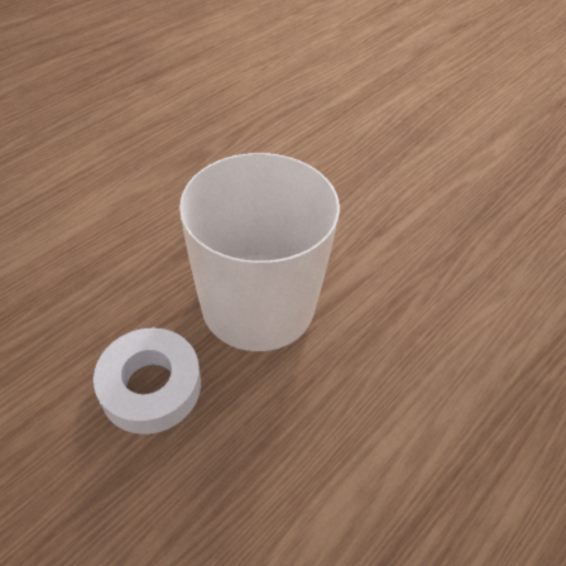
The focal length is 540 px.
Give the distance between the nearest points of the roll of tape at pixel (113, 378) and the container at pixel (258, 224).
0.022 m.
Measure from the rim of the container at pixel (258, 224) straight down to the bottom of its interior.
0.094 m.
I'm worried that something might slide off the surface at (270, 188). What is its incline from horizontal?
87 deg.
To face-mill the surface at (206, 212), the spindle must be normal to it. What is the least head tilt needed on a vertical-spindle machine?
87 deg.
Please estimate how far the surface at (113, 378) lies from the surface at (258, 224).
0.150 m.
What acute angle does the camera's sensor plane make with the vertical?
51 deg.
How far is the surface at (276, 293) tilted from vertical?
3 deg.
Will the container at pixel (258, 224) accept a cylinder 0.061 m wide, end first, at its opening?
Yes.
